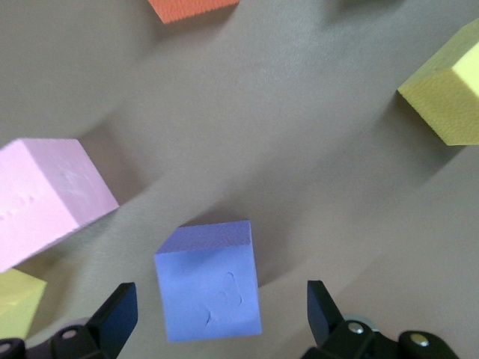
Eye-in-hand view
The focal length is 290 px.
Prompt: Suppose a detector swapped the horizontal pixel positions of the blue block near column 205, row 262 and the yellow block near column 441, row 90, with x growing rightward. Would the x-value it gives the blue block near column 205, row 262 be too small or too large?
Response: Too large

Prompt: For an observer opposite the camera and looking at it, does the purple block near column 54, row 192 appear to the right of the blue block near column 205, row 262?
Response: Yes

Prompt: With the camera held level facing south, which way from centre lies the purple block near column 54, row 192, west or east?
Response: East

Prompt: If the items were numbered upward starting from the bottom of the picture, which of the blue block near column 205, row 262 or the yellow block near column 441, row 90 gets the smaller number?
Response: The blue block

Prompt: Suppose the image is a map with north at the top. Is the yellow block near column 441, row 90 north of the blue block near column 205, row 262?
Response: Yes

